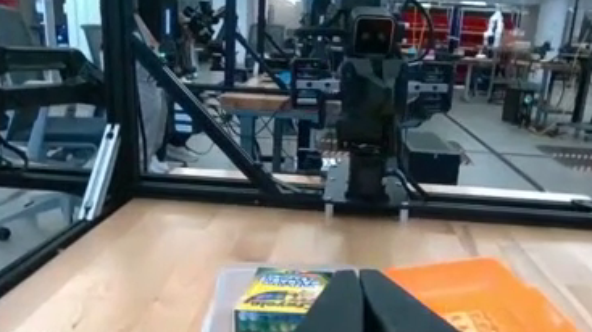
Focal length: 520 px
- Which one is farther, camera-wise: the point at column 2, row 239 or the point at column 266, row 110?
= point at column 2, row 239
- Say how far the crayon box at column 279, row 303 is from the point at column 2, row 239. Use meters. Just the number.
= 2.97
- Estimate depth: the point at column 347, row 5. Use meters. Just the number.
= 0.66
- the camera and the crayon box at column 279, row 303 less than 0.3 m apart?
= No
